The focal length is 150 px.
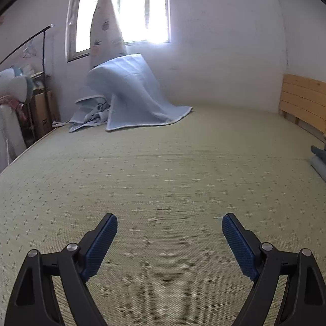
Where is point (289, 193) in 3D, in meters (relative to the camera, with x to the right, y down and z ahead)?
(0.300, 0.068, 0.271)

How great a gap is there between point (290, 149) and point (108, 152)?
693 mm

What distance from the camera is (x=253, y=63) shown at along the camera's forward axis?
3.121ft

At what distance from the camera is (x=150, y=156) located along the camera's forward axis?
0.429 m

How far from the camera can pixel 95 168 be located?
38.9 cm

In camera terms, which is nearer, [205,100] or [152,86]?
[152,86]

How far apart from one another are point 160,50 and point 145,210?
3.989ft

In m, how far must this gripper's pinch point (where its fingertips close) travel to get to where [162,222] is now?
0.125

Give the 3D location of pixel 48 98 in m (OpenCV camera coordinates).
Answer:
(-1.059, -0.606, 1.038)

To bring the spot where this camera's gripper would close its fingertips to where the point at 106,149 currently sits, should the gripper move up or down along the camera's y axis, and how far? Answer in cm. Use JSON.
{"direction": "up", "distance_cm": 8.7}

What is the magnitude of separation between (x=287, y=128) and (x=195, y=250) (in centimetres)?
97.8

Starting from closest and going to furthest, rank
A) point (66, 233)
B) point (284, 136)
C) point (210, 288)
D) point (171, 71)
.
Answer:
point (210, 288) < point (66, 233) < point (284, 136) < point (171, 71)

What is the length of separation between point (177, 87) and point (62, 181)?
1.110 meters

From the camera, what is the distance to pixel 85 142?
1.839 ft

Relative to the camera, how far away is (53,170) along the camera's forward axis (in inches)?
15.49

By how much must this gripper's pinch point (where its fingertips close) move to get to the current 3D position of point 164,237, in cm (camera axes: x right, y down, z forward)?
(-0.5, 7.0, 8.6)

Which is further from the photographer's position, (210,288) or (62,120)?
(62,120)

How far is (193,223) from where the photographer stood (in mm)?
234

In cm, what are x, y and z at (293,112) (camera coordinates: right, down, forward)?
(110.5, -45.4, 91.0)

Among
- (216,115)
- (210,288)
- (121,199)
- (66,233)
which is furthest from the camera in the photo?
(216,115)

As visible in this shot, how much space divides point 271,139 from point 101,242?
2.312 ft

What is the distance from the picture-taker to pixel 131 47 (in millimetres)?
946

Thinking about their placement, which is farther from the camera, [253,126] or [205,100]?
[205,100]

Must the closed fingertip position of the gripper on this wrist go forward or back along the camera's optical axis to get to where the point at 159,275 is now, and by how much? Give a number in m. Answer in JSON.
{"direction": "forward", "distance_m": 0.034}

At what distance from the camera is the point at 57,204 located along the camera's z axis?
27.4cm

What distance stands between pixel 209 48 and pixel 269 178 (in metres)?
1.164

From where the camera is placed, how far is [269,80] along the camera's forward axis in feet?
3.261
